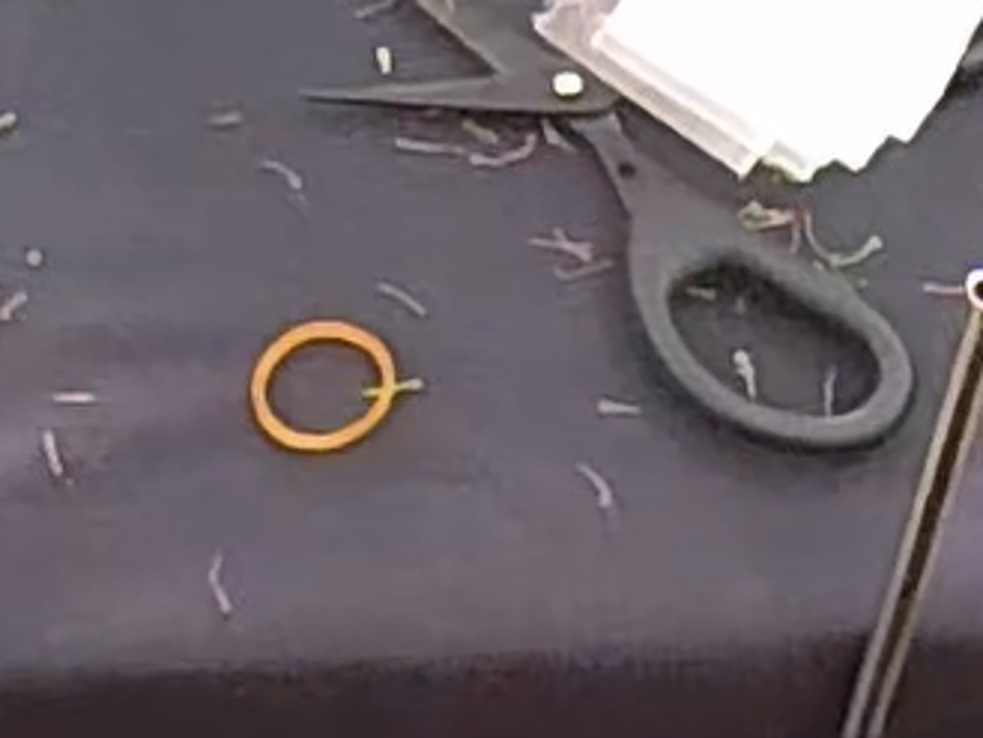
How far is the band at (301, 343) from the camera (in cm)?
28.1
